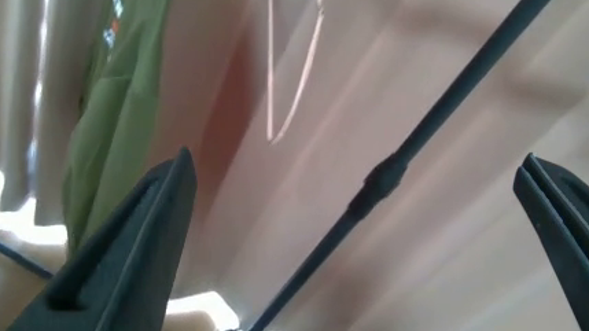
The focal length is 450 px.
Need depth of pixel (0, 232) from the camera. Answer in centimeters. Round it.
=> I'd say 100 cm.
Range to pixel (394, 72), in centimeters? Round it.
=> Roughly 66 cm from the viewpoint.
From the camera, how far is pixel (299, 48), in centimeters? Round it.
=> 67 cm.
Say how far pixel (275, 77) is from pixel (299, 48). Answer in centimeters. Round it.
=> Approximately 7 cm.
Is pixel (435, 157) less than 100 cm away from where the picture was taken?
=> Yes
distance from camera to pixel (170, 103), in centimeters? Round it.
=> Pixel (170, 103) sits about 80 cm away.
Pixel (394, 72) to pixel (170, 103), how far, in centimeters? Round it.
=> Around 39 cm, point to point.
